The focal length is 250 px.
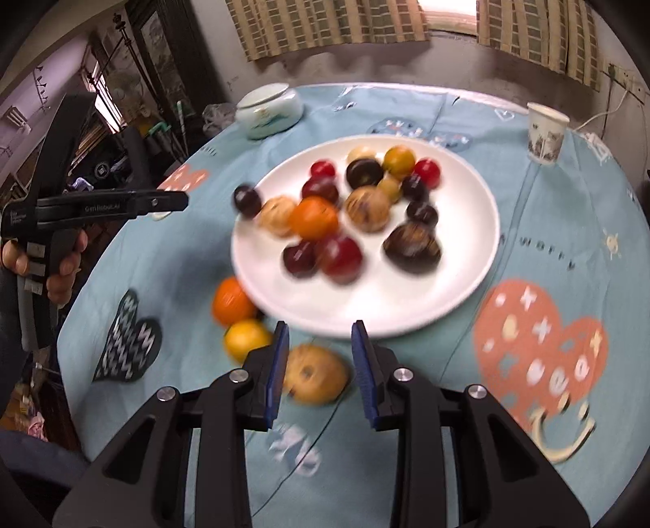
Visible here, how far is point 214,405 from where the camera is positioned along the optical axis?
62 mm

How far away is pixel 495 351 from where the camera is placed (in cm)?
14.5

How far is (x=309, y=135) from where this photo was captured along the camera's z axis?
0.38 meters

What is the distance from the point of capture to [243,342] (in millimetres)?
169

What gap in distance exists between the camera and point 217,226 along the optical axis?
0.30m

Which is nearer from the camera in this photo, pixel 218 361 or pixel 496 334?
pixel 496 334

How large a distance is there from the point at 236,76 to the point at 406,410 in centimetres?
166.9

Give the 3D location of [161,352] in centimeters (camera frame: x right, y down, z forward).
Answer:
(-17.0, 9.2, 21.3)

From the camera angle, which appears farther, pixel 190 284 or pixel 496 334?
pixel 190 284

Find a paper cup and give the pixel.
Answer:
(546,132)

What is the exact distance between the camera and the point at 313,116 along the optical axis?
0.42 metres

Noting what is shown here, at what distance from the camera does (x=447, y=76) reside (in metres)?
0.66

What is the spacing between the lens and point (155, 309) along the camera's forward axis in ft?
0.82

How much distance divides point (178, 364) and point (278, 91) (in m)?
0.46

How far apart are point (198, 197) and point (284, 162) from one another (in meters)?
0.17

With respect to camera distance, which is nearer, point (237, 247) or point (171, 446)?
point (171, 446)

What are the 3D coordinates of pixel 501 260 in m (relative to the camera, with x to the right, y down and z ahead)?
(0.163, -0.004, 0.183)

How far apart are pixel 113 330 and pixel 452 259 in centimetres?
41.6

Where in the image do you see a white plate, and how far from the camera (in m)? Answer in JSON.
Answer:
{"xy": [466, 252], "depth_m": 0.185}
